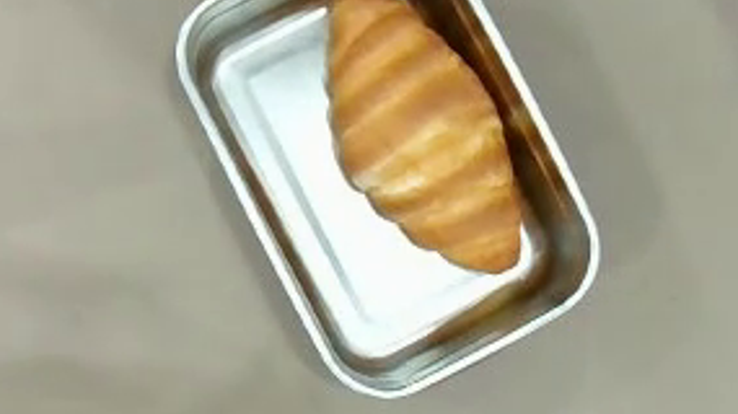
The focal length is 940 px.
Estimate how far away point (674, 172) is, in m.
0.43
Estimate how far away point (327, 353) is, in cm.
38.6
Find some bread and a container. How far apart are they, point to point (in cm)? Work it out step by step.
Bread: at (413, 115), depth ≈ 39.1 cm
Container: at (397, 316), depth ≈ 42.7 cm
Gap in the image plane ≈ 9.0 cm
Depth gap = 42.7 - 39.1 = 3.6 cm
Straight-line distance = sqrt(gap in the image plane^2 + depth gap^2) = sqrt(9.0^2 + 3.6^2) = 9.7 cm
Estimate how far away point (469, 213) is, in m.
0.40
